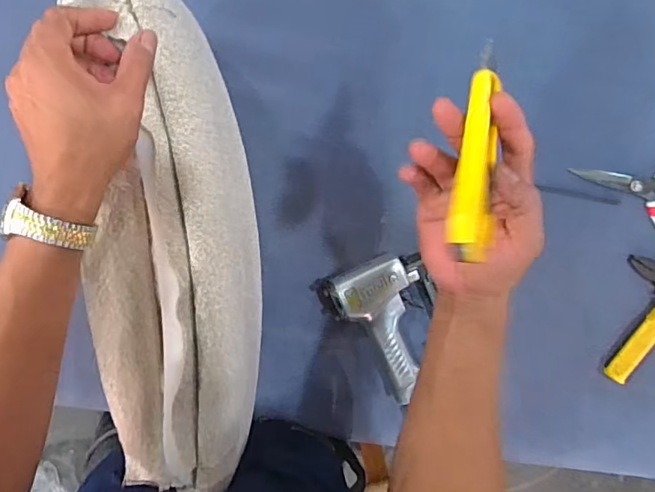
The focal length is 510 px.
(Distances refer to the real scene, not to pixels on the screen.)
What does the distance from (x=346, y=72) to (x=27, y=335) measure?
0.418 metres

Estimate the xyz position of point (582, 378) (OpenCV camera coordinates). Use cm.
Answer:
(30.3, 15.7, 62.3)

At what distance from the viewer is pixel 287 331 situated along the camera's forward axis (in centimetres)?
60.7

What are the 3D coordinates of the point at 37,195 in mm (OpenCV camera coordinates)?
(-181, -32, 309)

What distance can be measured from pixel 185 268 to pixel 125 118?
11.9cm

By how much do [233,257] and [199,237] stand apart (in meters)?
0.054

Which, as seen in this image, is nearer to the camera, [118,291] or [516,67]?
[118,291]

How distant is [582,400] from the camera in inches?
24.81

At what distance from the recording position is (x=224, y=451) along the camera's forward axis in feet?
1.379

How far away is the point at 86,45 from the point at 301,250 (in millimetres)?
319

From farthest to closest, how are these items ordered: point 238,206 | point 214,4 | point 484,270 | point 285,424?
point 285,424
point 214,4
point 238,206
point 484,270

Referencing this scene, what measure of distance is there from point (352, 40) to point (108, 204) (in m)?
0.333

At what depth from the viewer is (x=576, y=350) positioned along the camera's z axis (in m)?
0.620

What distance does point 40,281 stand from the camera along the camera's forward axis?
310 millimetres

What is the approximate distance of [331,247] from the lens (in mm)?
595

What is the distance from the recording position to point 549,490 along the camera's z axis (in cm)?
146.0

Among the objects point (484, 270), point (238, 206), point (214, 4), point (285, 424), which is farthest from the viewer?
point (285, 424)

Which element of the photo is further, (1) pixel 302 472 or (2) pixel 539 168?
(2) pixel 539 168

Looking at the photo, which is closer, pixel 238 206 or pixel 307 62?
pixel 238 206

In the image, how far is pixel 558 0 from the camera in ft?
1.872

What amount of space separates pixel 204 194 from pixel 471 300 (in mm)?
216

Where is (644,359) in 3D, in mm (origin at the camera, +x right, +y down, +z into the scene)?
(367, 131, 609)

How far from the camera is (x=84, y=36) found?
0.345 metres
